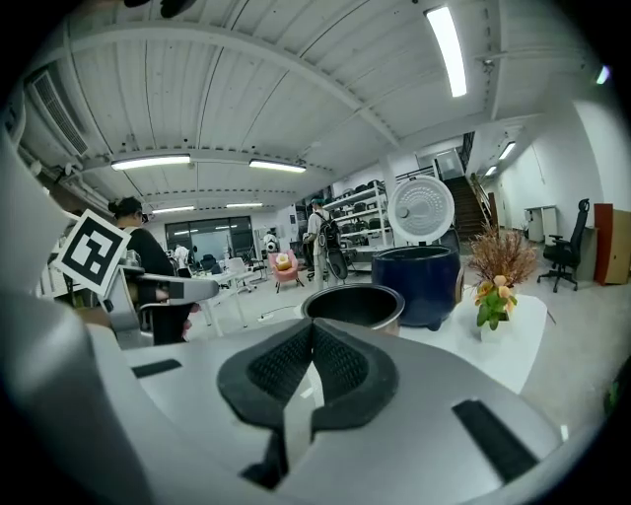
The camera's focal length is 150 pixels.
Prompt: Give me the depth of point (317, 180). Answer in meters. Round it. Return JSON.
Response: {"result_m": 4.44}

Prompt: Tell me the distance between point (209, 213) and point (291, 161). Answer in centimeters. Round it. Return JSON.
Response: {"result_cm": 374}

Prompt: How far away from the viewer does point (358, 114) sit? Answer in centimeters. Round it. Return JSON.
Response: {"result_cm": 186}

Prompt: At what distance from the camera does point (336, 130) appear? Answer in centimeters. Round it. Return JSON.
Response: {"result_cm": 225}

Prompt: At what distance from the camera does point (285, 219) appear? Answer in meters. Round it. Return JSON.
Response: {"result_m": 5.93}

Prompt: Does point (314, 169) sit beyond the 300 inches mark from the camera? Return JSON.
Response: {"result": false}

